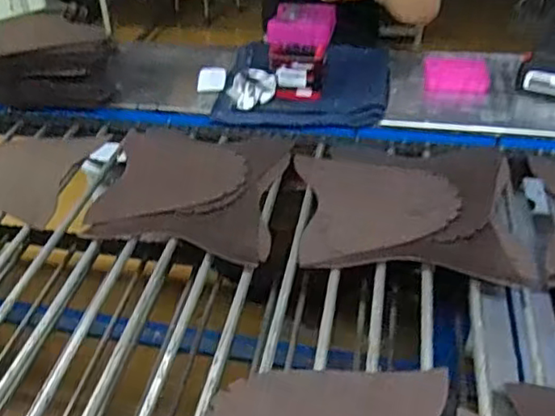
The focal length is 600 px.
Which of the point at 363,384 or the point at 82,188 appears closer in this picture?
the point at 363,384

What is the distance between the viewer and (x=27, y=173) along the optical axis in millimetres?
948

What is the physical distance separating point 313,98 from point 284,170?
19.1cm

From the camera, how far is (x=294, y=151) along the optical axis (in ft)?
3.27

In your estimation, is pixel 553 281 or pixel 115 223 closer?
pixel 553 281

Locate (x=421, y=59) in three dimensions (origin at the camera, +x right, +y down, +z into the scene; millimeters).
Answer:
(273, -285, 1211)

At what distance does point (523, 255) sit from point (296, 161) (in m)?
0.36

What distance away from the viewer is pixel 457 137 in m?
1.02

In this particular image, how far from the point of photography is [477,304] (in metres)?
0.75

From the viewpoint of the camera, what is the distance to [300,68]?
106.6 cm

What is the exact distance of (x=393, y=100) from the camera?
3.525ft

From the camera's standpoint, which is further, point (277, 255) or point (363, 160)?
point (363, 160)

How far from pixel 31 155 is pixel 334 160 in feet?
1.68

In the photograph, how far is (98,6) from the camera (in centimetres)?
252.3

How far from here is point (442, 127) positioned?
1030mm

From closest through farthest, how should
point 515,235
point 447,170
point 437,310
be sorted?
point 437,310
point 515,235
point 447,170

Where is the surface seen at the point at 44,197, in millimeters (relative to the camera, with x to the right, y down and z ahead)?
(-360, -17, 898)

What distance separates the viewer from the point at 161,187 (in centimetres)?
92.4

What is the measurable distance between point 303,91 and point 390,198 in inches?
11.58

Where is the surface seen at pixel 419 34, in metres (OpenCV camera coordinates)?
(0.566, -0.698, 2.539)

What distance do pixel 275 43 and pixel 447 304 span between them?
21.60 inches

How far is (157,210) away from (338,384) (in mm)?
380

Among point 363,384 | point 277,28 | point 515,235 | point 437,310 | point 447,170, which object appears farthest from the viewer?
point 277,28
